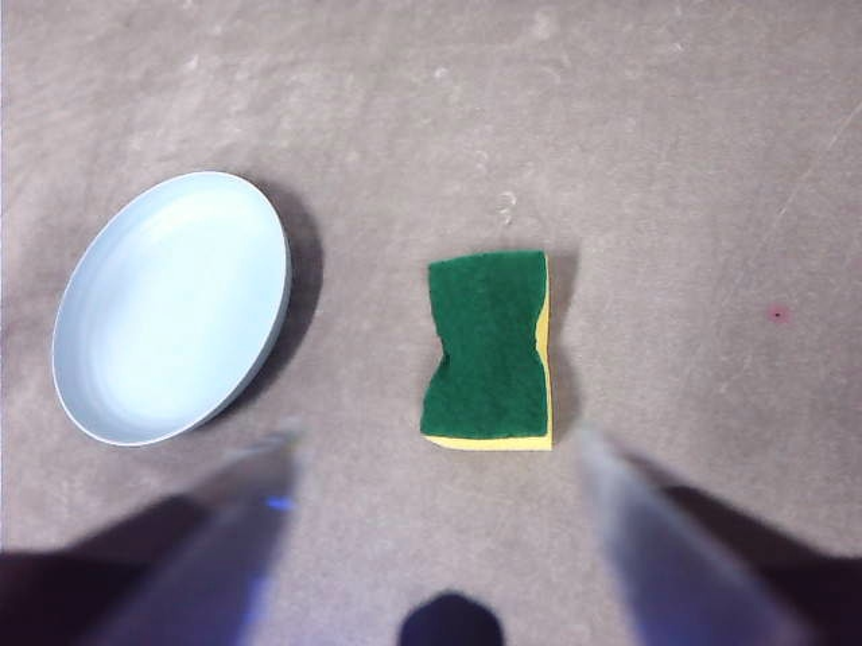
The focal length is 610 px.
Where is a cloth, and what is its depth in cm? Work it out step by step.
Pixel: (489, 346)
Edge pixels: (487, 252), (487, 450)
Span in pixels = 450 - 252 = 198 px
Physical span ≈ 10.3 cm
Depth = focal length * physical span / span in pixels = 610 * 10.3 / 198 = 31.7 cm
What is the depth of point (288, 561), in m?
0.35
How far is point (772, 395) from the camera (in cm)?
28.5
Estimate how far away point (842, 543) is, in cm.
25.6
